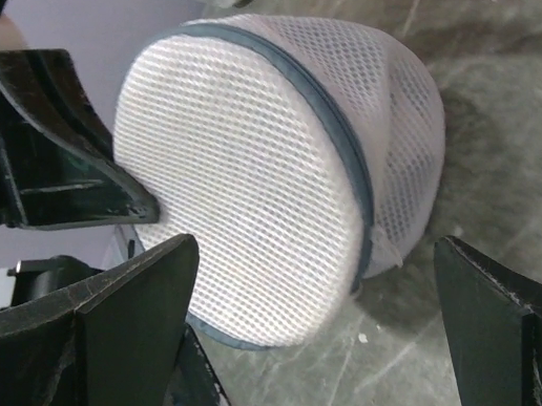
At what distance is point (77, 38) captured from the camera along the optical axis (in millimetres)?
709

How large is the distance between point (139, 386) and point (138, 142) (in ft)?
0.530

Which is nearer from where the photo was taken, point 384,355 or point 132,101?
point 132,101

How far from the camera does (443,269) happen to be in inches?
5.10

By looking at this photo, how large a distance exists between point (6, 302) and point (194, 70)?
15.41 inches

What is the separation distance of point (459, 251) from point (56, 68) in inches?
10.16

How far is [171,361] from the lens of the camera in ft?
0.430

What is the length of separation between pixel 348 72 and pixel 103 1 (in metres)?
0.640

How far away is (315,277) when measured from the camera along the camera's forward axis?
197mm

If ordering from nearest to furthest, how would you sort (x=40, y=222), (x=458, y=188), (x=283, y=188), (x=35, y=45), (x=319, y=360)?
(x=283, y=188)
(x=458, y=188)
(x=40, y=222)
(x=319, y=360)
(x=35, y=45)

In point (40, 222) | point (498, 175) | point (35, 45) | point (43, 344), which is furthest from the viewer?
point (35, 45)

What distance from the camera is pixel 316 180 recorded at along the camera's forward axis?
177mm

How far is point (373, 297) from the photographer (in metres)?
0.289

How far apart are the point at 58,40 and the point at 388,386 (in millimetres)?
673

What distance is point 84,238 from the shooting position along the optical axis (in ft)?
2.729

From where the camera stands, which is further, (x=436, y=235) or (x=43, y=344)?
(x=436, y=235)

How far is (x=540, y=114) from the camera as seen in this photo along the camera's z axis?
8.52 inches

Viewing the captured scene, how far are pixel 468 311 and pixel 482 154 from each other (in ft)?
0.533

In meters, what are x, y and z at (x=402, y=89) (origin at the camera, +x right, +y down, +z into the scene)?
(0.056, -0.048, 0.187)

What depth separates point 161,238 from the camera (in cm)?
26.8

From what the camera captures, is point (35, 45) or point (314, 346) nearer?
point (314, 346)

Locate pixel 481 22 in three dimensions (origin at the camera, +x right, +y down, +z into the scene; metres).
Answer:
(0.129, -0.111, 0.261)

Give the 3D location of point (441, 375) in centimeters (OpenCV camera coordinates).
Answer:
(9.1, 9.2, 23.4)
